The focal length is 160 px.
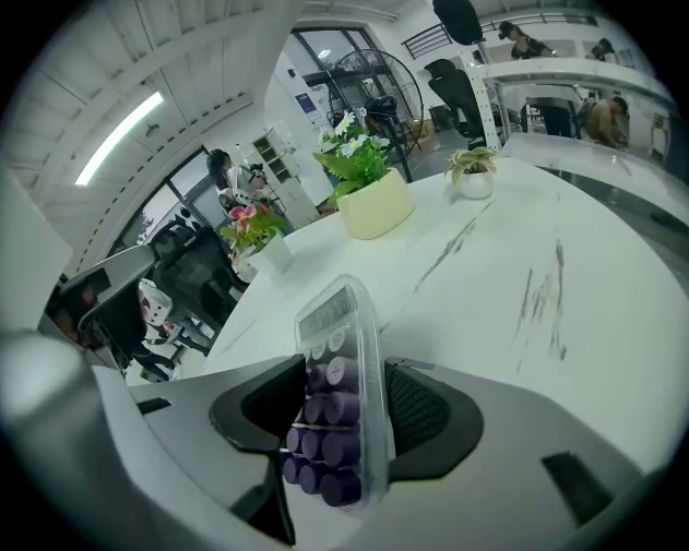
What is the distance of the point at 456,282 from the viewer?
141 millimetres

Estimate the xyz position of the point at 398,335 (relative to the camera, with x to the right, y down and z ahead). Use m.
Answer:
(0.047, 0.053, 0.137)

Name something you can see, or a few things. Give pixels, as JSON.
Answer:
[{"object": "calculator", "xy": [335, 399]}]

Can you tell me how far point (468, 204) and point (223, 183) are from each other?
1.62 m

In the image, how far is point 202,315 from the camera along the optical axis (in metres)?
0.70

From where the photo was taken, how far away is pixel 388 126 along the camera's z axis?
837mm

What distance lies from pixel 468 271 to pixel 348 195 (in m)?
0.18

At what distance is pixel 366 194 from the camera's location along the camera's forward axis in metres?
0.22

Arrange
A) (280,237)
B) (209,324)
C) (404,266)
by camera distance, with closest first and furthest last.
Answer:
(404,266) < (280,237) < (209,324)

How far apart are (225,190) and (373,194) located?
1403 mm

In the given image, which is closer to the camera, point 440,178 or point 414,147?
point 440,178

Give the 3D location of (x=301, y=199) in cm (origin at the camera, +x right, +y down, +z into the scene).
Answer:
(-77.5, -139.2, 278.7)

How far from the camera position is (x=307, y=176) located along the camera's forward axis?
262.8cm

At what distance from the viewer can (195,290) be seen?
688 mm

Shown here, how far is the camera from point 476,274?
0.13 meters

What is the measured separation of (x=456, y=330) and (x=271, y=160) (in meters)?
3.21

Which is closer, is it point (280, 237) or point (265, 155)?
point (280, 237)

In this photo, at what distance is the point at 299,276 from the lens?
0.30 m
